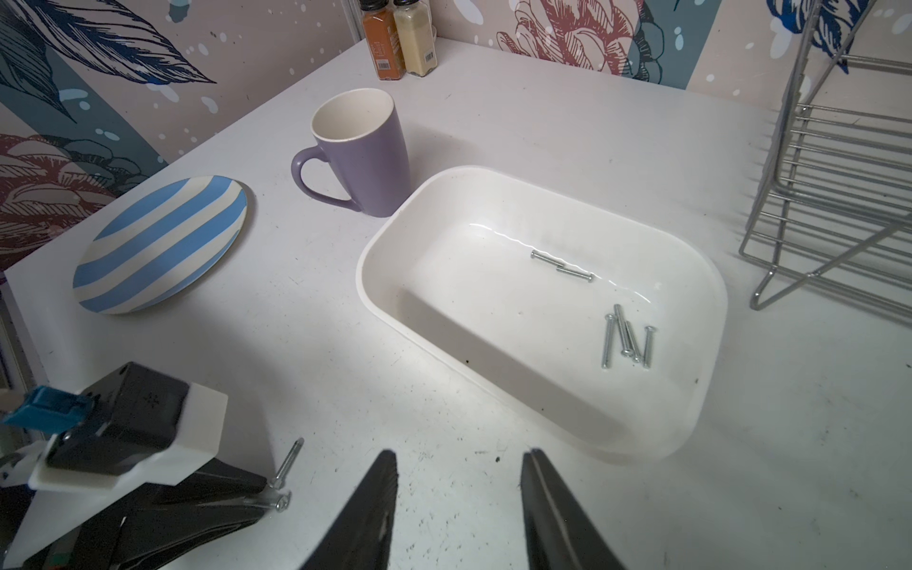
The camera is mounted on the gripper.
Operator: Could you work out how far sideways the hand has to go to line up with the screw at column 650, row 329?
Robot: It's 0.155 meters to the right.
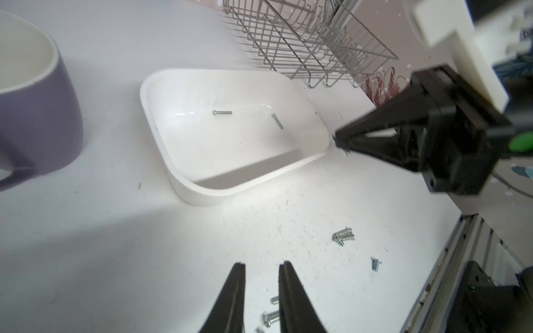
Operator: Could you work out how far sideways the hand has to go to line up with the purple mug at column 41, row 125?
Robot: It's 0.160 meters to the left.
